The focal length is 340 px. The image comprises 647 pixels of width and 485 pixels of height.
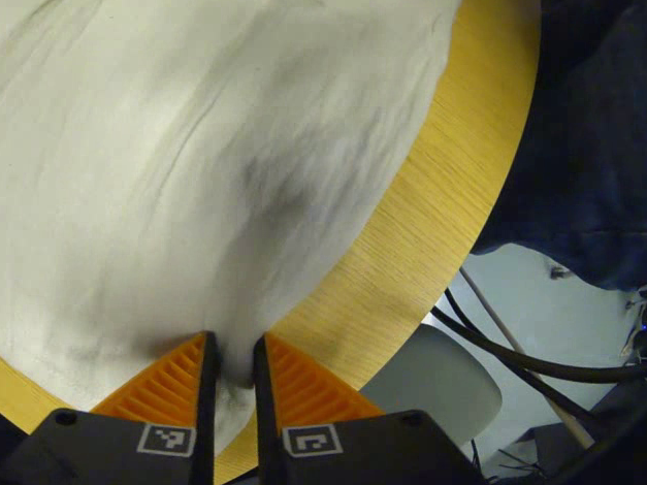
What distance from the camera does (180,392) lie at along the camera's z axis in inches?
3.70

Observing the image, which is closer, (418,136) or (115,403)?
(115,403)

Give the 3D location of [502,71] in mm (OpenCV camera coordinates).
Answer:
(130, -118, 171)

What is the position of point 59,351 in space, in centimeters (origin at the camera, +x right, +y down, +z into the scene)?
(-13.3, 7.4, 12.6)

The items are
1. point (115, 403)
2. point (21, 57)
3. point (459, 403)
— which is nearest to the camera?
point (115, 403)

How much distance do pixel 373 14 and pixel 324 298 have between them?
0.175 metres

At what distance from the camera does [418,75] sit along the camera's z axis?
0.152 m

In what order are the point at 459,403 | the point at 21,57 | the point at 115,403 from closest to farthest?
the point at 115,403 < the point at 21,57 < the point at 459,403

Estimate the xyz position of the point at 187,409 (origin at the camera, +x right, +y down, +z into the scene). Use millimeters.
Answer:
(-38, 61, 85)

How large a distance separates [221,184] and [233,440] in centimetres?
15.6

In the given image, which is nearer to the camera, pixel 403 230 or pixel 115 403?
pixel 115 403

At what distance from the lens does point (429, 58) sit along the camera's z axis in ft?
0.503

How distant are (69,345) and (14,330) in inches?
1.57

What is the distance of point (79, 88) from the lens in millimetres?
116

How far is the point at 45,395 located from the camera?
125 mm

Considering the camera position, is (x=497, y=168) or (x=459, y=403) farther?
(x=459, y=403)

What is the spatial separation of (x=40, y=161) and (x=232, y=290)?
0.407 ft

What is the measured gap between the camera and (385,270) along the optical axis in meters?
0.155

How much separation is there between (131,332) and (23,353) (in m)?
0.080

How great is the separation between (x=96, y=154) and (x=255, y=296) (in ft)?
0.353

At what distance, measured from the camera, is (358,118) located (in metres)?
0.144

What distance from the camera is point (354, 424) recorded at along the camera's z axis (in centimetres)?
7.8

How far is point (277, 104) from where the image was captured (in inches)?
5.36
